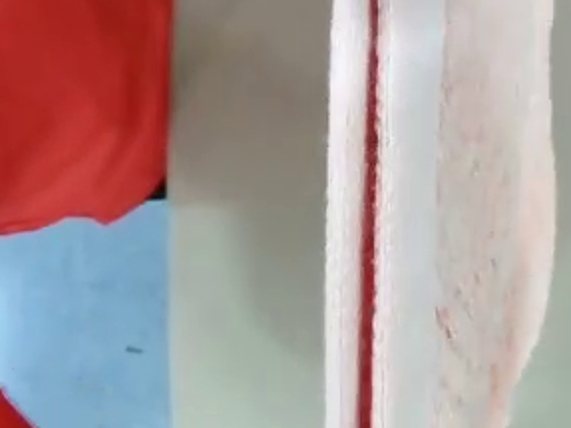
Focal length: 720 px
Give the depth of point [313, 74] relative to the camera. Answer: 54.6 cm
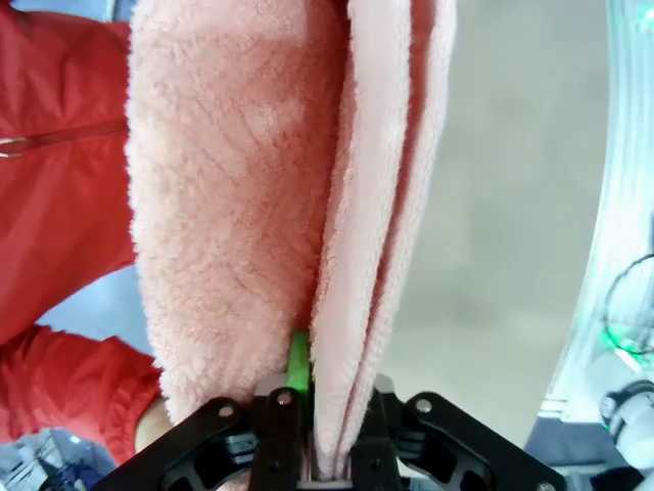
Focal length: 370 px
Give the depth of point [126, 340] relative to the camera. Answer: 189.4 cm
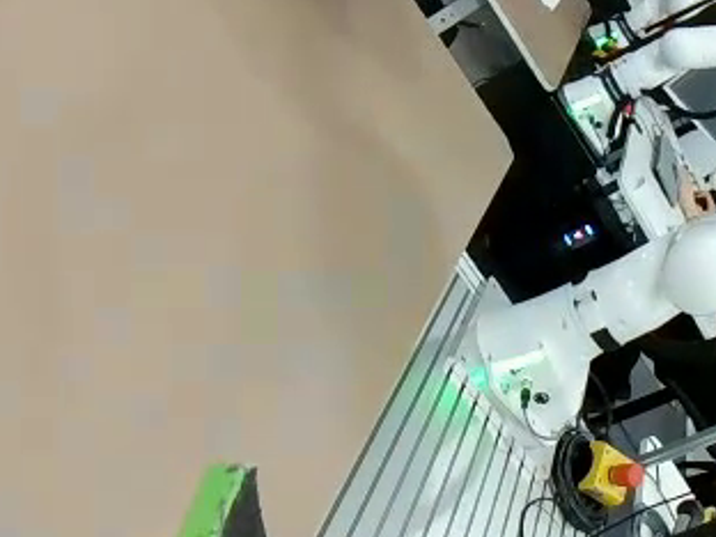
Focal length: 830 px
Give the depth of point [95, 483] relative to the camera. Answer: 46.0 cm
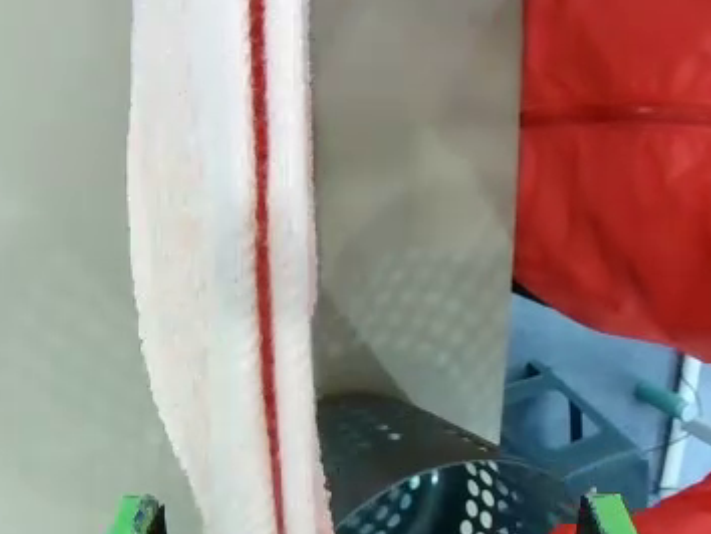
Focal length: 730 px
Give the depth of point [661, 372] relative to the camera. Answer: 193.2 cm
